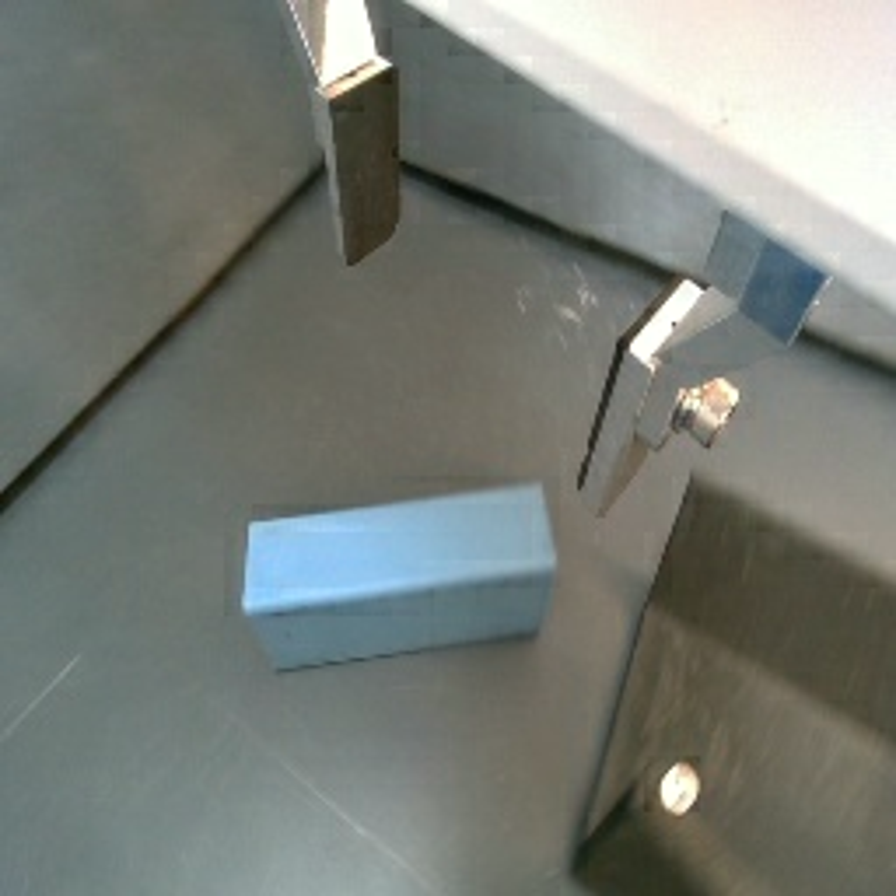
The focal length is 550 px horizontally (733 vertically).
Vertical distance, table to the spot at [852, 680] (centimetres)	1.6
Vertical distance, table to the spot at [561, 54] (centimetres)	16.4
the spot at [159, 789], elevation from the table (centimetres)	0.0
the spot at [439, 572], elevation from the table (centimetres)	4.0
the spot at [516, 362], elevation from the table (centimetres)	0.0
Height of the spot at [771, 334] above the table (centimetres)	13.2
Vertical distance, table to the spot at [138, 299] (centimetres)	1.9
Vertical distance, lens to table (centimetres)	19.6
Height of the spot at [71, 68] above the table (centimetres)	7.9
